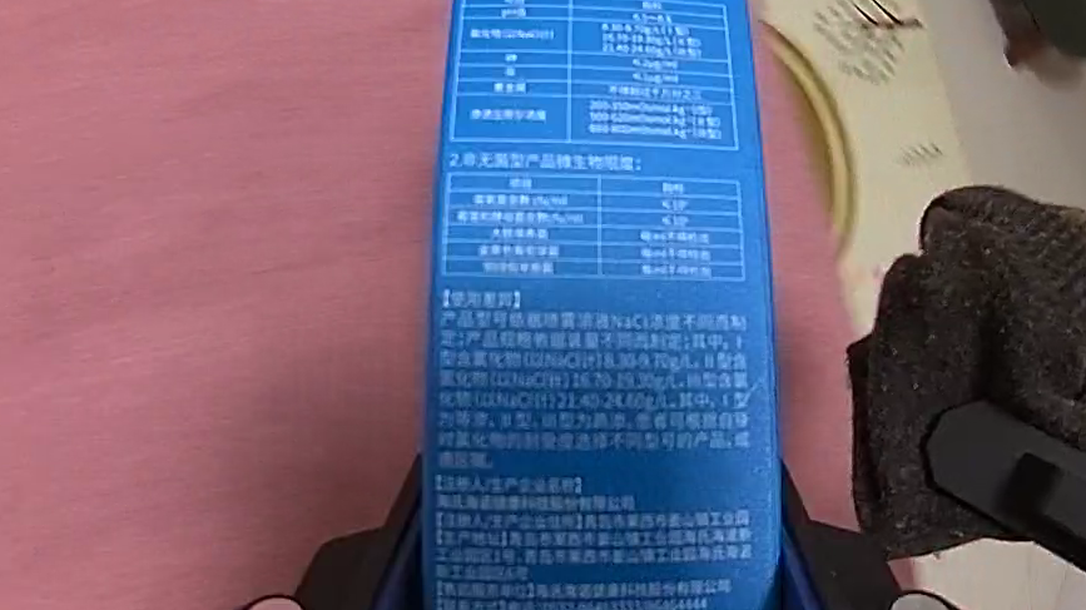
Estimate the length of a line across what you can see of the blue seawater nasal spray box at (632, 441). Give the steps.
Real size ≈ 4.2 cm
Endpoints: (425, 441), (777, 441)
Size in pixels = 777 - 425 = 352 px
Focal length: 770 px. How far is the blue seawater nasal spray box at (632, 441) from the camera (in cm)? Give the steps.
Distance from the camera = focal length * real size / size in pixels = 770 * 4.2 / 352 = 9.2 cm
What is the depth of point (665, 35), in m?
0.101
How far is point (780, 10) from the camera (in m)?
1.008
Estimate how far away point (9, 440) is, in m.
0.165
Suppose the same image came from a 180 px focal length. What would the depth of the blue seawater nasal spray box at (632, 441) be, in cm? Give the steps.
Distance from the camera = focal length * real size / size in pixels = 180 * 4.2 / 352 = 2.1 cm
